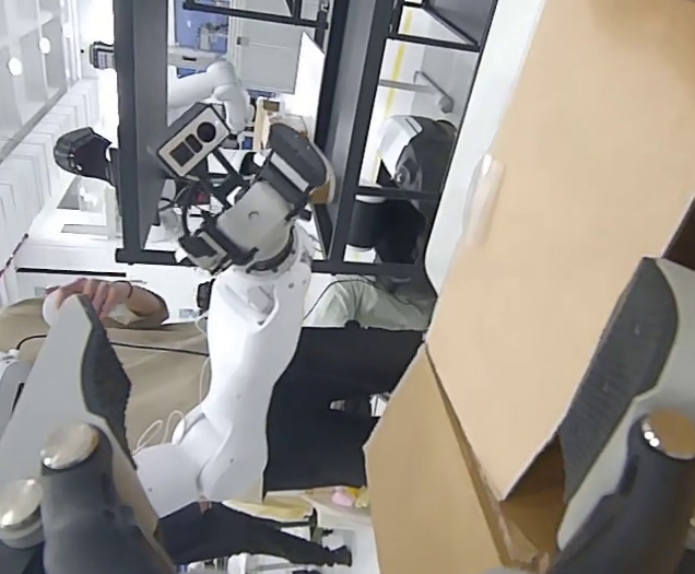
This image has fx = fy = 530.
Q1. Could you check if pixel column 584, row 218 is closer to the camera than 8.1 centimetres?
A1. no

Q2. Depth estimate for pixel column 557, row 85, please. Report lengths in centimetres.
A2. ~20.8 centimetres

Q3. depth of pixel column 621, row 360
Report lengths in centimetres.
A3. ~8.7 centimetres

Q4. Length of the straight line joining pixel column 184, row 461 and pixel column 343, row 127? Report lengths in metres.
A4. ~0.545 metres

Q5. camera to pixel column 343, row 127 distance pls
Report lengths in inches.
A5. ~34.2 inches

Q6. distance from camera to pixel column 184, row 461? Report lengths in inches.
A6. ~27.7 inches

